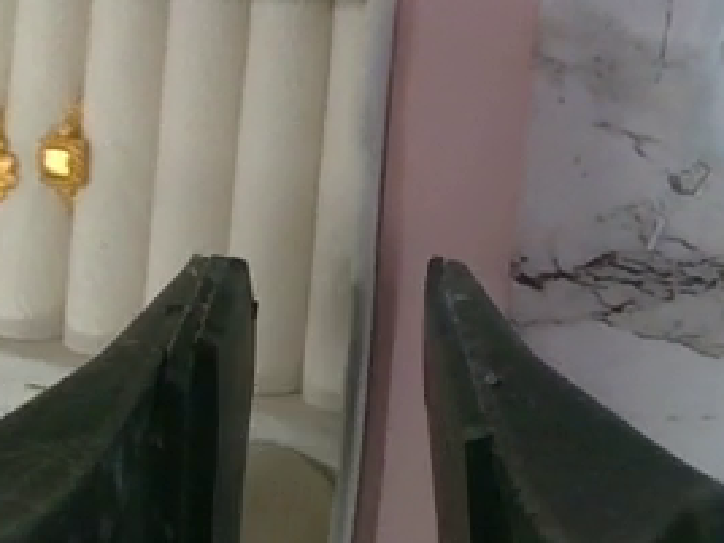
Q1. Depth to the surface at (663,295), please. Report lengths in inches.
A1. ~8.7 in

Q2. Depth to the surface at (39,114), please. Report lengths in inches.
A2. ~7.2 in

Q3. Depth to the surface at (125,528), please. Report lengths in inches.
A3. ~3.1 in

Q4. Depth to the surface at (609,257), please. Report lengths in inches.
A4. ~8.8 in

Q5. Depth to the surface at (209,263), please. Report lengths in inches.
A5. ~5.6 in

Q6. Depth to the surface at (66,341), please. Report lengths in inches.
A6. ~7.3 in

